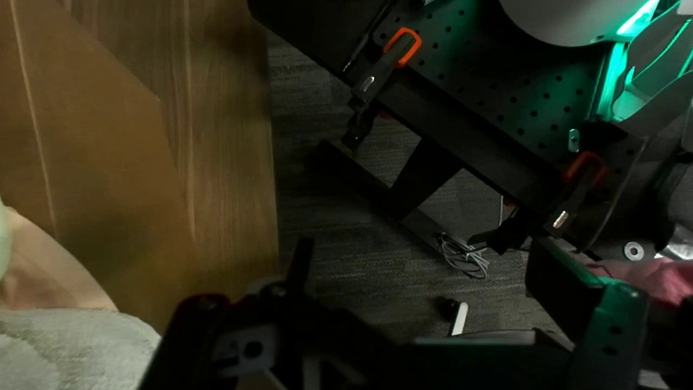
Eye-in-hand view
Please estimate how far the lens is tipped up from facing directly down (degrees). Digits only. 11
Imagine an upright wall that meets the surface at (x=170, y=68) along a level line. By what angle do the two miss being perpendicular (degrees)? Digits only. 0
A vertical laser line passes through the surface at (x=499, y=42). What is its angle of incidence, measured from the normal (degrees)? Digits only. 2
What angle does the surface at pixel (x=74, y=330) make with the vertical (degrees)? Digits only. 46
